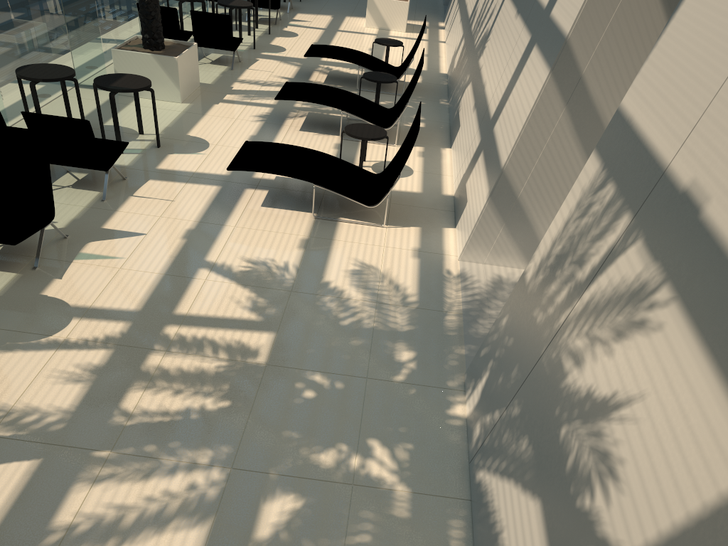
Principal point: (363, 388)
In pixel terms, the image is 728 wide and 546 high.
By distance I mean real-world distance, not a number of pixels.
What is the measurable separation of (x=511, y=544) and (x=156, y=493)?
221cm

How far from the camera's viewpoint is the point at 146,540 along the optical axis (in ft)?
12.1

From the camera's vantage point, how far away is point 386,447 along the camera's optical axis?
4454mm

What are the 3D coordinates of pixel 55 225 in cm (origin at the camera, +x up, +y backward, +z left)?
(168, -639, 318)

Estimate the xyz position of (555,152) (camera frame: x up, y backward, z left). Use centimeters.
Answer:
(223, -585, -181)

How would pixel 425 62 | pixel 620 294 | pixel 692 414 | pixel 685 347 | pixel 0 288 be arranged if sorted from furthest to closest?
pixel 425 62
pixel 0 288
pixel 620 294
pixel 685 347
pixel 692 414

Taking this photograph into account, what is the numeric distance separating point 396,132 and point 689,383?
326 inches

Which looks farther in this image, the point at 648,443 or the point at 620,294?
the point at 620,294

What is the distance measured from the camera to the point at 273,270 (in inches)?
242

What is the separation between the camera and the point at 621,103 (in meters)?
3.72

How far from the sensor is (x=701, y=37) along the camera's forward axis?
3.03 m

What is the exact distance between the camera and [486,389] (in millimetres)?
4525

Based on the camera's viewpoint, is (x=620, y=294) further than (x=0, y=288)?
No

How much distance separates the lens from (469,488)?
424 cm

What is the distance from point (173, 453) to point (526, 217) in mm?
4211

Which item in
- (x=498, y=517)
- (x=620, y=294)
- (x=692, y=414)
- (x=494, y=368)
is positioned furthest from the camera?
(x=494, y=368)

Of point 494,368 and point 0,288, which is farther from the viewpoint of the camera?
point 0,288

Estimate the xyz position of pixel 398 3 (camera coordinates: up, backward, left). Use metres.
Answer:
(9.19, -14.82, -0.82)

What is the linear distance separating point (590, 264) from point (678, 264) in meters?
0.85

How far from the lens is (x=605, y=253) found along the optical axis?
10.9 feet

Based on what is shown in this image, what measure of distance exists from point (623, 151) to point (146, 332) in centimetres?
380

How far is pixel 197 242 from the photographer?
6.41m

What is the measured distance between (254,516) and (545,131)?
4.38 meters
